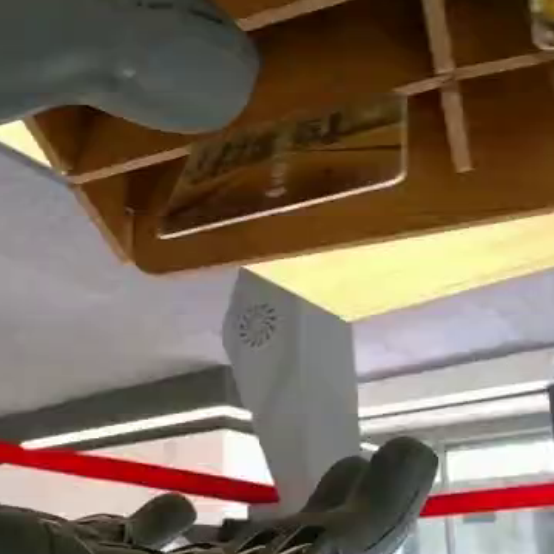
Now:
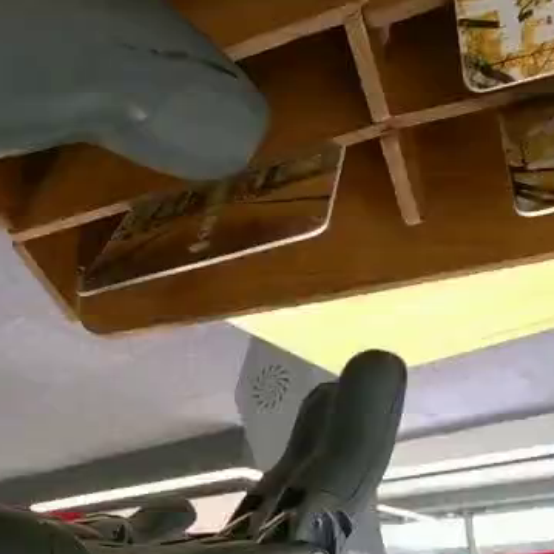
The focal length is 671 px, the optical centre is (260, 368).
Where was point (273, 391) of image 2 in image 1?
[261, 330]
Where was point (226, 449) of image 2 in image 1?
[207, 387]
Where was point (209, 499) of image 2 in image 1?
[190, 436]
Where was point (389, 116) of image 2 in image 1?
[453, 68]
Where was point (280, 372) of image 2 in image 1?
[267, 311]
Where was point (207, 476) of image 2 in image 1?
[189, 413]
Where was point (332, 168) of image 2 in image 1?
[397, 119]
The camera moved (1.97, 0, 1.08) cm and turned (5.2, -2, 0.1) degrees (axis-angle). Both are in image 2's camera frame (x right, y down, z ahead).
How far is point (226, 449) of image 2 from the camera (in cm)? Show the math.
Same point in image 1: (207, 387)
Lens distortion: small
Without the rotation = (207, 387) rotated by (-5.2, 2, -0.1) degrees = (230, 448)
Disparity in x = 230 − 226 = 4 px, too small to triangulate
Depth ≈ 308.6 cm
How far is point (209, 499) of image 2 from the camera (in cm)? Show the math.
Same point in image 1: (190, 436)
Lens distortion: small
Without the rotation = (190, 436) rotated by (-5.2, 2, -0.1) degrees = (213, 498)
Disparity in x = 213 − 209 = 4 px, too small to triangulate
Depth ≈ 307.4 cm
